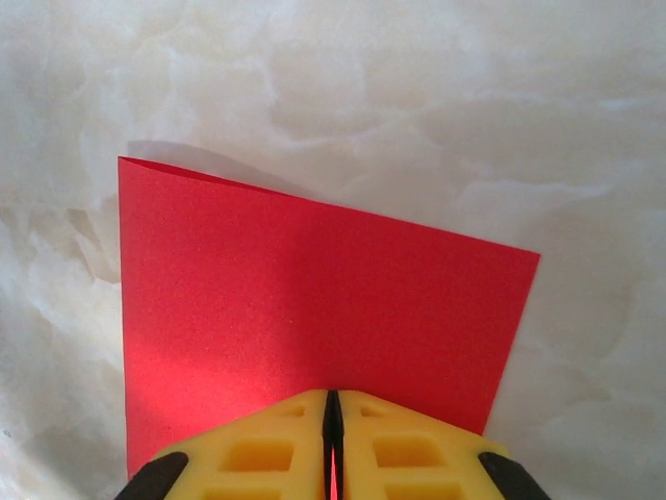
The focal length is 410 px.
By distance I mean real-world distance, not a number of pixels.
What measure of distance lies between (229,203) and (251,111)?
2.0 centimetres

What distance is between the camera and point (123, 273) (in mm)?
111

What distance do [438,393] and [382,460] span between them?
1.7 centimetres

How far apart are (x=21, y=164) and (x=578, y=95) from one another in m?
0.144

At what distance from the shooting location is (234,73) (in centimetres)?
8.3

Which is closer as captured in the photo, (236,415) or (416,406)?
(416,406)

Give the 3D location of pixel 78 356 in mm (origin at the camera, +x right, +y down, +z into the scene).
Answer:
(-85, 34, 135)

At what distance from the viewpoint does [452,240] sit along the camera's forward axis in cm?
7.3

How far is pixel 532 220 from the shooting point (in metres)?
0.067

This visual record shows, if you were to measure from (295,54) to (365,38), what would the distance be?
0.047 feet

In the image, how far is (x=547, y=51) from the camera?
2.38 inches

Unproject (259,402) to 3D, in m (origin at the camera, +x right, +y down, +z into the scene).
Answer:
(-0.018, 0.036, 0.100)

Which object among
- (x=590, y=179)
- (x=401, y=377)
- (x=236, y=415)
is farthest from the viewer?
(x=236, y=415)

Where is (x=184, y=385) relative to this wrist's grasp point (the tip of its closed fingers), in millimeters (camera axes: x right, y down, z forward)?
(-41, 0, 17)

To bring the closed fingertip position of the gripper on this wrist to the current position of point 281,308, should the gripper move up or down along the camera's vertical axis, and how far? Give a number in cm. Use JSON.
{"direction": "up", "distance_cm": 2.3}

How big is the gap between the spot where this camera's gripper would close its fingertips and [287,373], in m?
0.014

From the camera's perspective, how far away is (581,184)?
0.063m

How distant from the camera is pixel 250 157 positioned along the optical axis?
8.7 centimetres

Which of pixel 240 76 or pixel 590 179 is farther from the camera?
pixel 240 76

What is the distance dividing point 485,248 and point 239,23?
6.4cm

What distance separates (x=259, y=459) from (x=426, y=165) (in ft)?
0.196

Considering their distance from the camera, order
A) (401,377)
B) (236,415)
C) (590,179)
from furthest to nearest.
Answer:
(236,415) → (401,377) → (590,179)

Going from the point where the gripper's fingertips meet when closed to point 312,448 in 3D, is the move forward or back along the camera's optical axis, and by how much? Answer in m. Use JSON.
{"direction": "back", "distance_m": 0.028}

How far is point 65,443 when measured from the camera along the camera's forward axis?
0.504 feet

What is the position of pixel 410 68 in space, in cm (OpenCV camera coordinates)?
(1.3, -3.2, 6.9)

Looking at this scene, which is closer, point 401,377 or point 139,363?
point 401,377

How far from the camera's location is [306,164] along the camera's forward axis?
82 mm
